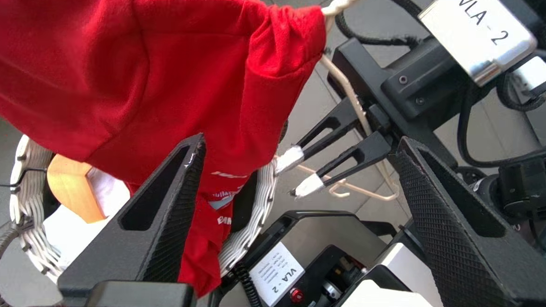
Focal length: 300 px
The z-distance from the camera to the white garment at (75, 227) is 0.42 m.
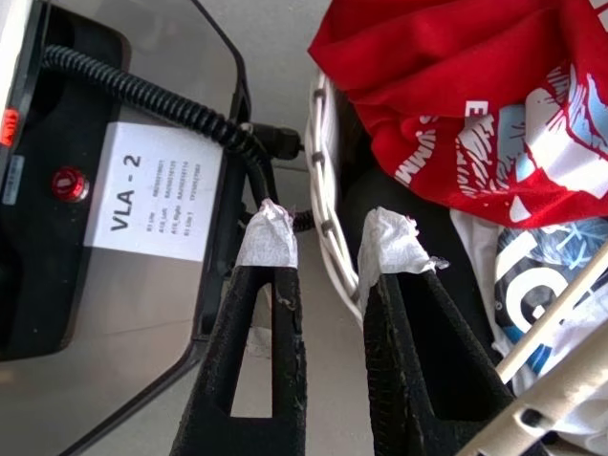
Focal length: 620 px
The z-distance from the camera to the basket at (321, 154) is 0.39 m.
